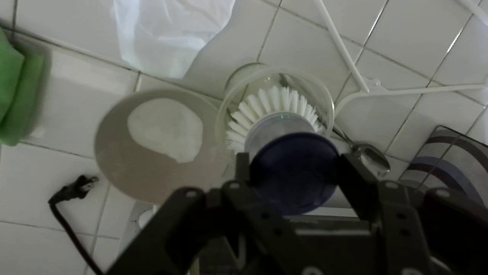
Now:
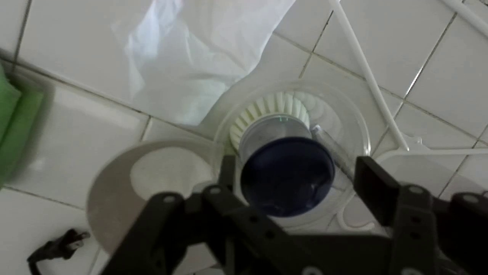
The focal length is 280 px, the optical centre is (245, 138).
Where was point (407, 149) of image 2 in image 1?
[367, 91]
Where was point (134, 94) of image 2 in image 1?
[123, 54]
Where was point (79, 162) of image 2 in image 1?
[82, 117]
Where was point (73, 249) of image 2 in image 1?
[86, 190]
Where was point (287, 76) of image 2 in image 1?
[258, 30]
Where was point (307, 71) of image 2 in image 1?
[275, 24]
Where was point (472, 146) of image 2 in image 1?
[426, 86]
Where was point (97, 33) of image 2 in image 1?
out of view
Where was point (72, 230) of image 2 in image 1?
[83, 176]
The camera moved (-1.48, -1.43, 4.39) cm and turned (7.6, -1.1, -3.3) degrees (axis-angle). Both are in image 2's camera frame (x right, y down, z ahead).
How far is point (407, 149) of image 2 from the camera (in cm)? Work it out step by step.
Same point in image 1: (367, 91)
Lens distortion: small
Without the rotation = (367, 91) rotated by (-7.6, 1.1, 3.3) degrees = (373, 136)
Shift in x = 373 - 407 = -34 px
Pixels from centre = 373 - 245 = 128 px
Depth = (focal length * move right - pixels from centre * move ahead) / shift = (280 * (-1.48) - 128 * 4.39) / (-34) = (-414.4 - 561.92) / (-34) = -976.32 / (-34) = 28.7 cm
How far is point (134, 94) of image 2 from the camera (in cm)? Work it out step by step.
Same point in image 1: (123, 54)
Lens distortion: small
Without the rotation = (123, 54) rotated by (-7.6, 1.1, 3.3) degrees = (137, 87)
Shift in y = 87 - 94 = -7 px, too small to triangulate
Depth by eye ≈ 18.3 cm
